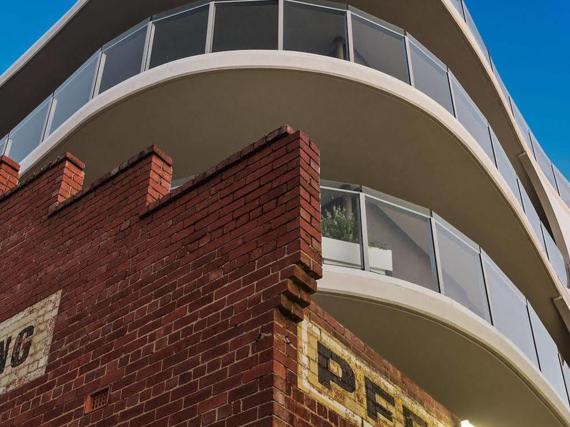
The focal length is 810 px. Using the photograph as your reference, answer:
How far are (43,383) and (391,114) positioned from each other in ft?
19.1

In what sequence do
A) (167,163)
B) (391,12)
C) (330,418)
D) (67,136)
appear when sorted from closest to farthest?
(330,418), (167,163), (67,136), (391,12)

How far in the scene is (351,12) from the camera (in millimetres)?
10975

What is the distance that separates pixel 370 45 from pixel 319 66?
1.16 metres

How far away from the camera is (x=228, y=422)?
17.9 ft

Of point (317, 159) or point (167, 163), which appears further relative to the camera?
point (167, 163)

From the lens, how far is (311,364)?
5991 millimetres

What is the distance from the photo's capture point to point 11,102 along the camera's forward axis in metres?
16.0

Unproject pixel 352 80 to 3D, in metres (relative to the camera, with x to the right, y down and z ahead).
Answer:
(0.84, -1.66, 10.20)

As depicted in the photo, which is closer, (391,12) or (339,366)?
(339,366)

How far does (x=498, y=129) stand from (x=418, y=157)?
6754 millimetres

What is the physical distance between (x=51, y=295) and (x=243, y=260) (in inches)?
95.4

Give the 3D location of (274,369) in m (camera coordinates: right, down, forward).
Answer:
(-0.07, 1.07, 5.48)

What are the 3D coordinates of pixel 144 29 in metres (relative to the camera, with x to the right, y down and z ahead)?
(-1.94, -2.54, 11.17)

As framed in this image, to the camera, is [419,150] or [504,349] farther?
[419,150]

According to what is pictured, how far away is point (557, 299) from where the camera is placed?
49.6 ft

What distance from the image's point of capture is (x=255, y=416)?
17.5 feet

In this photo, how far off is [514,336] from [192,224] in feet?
15.3

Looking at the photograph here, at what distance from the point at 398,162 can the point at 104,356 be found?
5875mm

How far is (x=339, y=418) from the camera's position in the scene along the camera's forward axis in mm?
6016

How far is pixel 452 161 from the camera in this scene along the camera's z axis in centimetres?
1125

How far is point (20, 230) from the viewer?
343 inches

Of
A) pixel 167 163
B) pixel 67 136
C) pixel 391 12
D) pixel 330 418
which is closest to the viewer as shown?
pixel 330 418
